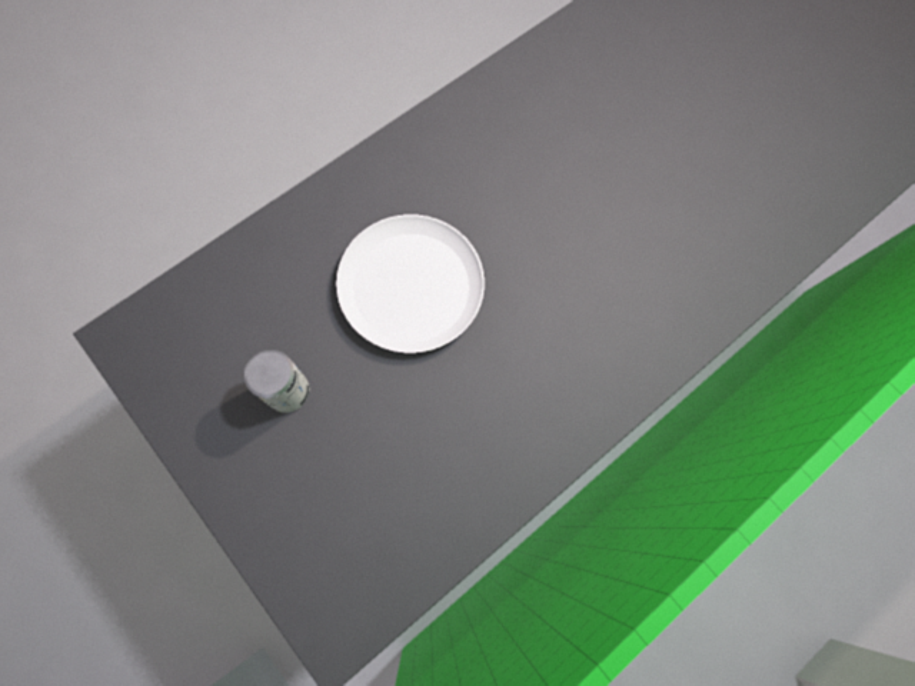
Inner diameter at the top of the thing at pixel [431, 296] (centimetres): 22.4
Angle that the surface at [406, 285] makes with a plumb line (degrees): 90
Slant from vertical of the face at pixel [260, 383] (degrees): 89
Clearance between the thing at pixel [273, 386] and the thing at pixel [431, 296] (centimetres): 10.3
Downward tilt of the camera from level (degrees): 74
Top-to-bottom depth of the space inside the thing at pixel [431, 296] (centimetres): 2.3
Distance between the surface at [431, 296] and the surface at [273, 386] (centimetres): 29.2
